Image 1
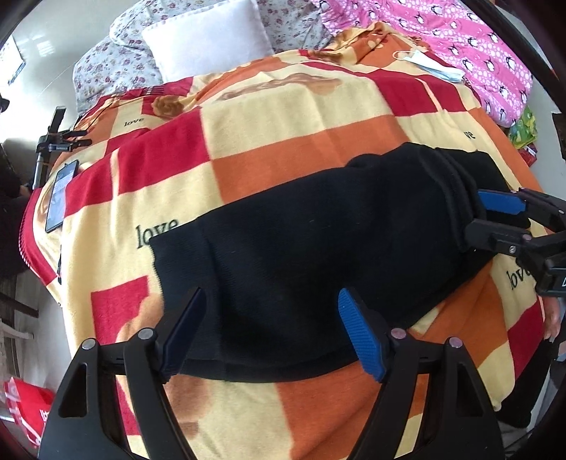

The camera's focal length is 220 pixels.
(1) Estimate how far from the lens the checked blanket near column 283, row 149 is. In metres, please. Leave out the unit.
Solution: 0.226
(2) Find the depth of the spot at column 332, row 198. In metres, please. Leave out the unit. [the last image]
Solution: 0.166
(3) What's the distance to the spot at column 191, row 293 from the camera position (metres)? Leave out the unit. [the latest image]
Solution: 0.103
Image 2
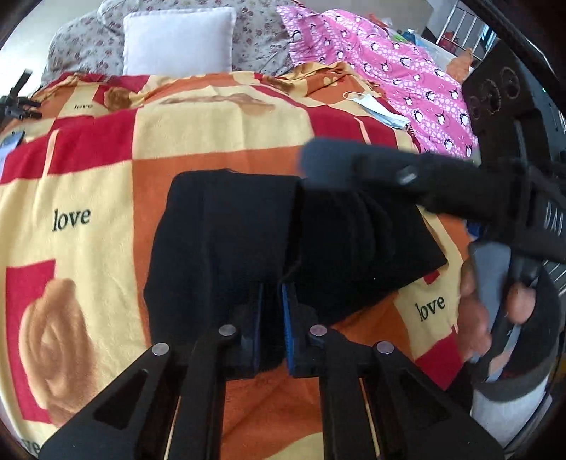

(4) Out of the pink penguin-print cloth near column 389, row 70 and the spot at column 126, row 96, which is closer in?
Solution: spot at column 126, row 96
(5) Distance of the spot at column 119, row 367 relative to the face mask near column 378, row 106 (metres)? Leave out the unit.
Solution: 0.749
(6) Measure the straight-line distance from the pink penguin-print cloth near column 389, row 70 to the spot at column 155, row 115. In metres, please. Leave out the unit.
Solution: 1.045
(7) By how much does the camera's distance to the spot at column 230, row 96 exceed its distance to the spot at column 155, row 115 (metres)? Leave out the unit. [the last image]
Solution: 0.140
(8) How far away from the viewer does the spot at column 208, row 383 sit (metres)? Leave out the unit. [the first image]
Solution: 0.135
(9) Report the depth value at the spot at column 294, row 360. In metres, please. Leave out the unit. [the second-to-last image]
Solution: 0.126
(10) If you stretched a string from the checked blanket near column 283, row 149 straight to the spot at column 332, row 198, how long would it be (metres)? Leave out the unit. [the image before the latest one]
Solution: 0.094
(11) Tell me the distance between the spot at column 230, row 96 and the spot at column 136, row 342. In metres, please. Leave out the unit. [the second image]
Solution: 0.403
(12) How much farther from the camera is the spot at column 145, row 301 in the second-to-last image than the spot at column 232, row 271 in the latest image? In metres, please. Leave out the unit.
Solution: 0.053
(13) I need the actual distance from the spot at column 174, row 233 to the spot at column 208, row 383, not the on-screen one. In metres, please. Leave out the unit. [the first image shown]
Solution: 0.126
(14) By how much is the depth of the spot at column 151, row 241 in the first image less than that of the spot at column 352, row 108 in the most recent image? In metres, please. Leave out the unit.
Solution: 0.349
